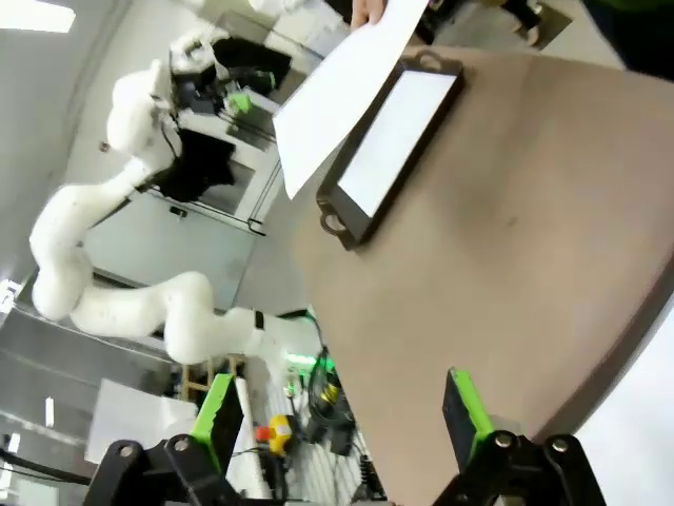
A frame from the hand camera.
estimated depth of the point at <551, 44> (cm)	149
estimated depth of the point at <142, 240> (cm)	447
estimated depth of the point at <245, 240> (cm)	497
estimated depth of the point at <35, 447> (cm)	215
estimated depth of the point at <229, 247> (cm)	491
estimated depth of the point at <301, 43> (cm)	377
